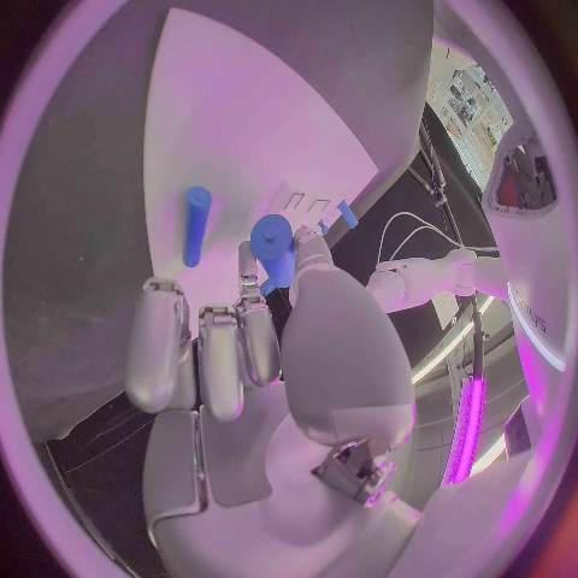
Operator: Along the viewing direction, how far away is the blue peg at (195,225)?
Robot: 8.3 cm
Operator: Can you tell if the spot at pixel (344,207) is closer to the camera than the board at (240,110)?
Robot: No
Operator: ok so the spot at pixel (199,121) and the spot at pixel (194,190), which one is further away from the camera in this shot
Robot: The spot at pixel (194,190)
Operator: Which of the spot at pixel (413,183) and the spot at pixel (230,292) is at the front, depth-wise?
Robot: The spot at pixel (230,292)
